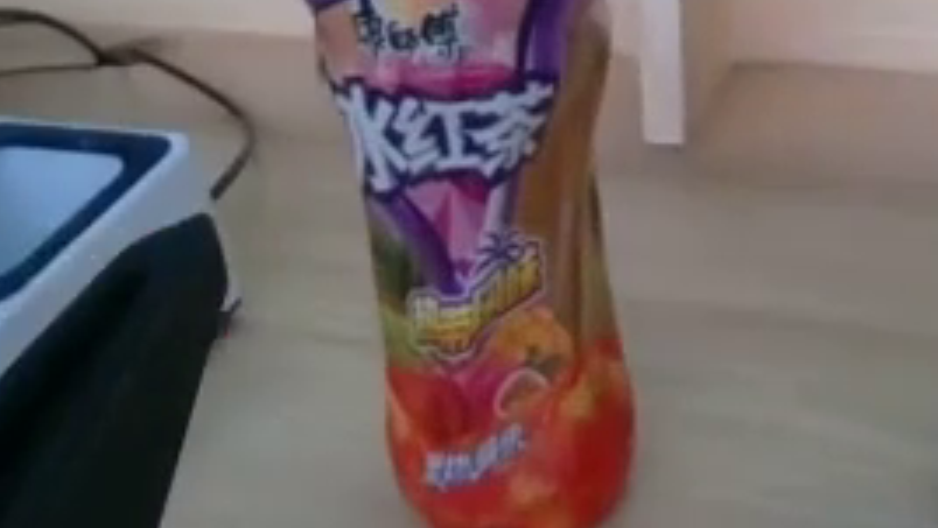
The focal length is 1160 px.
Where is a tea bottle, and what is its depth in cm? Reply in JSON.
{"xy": [467, 89], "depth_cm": 21.8}
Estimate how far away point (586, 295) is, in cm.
26.8
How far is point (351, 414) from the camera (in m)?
0.350
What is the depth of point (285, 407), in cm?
35.5
